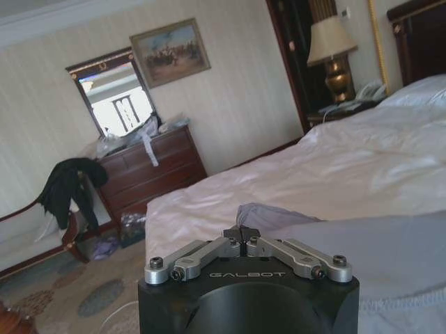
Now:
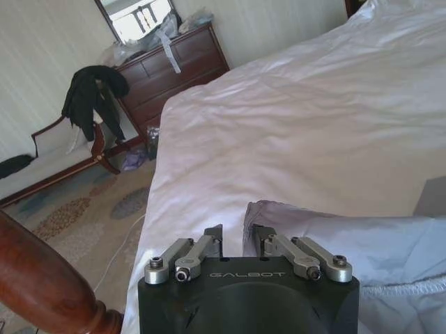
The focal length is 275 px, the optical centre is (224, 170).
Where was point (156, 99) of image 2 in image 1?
[133, 188]
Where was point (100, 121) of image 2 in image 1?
[76, 210]
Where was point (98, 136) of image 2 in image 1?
[72, 224]
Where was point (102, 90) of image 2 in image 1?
[82, 181]
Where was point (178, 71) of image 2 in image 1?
[156, 164]
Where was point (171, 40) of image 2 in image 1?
[151, 138]
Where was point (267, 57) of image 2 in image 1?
[238, 168]
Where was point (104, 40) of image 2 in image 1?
[86, 133]
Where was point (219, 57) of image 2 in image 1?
[194, 153]
